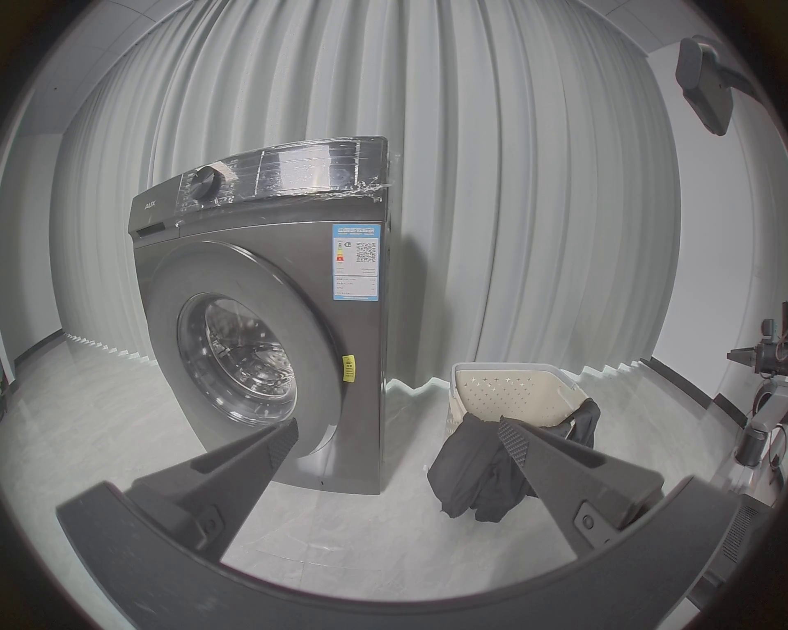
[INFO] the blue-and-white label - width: 0.067 meters.
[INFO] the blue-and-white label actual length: 0.112 meters.
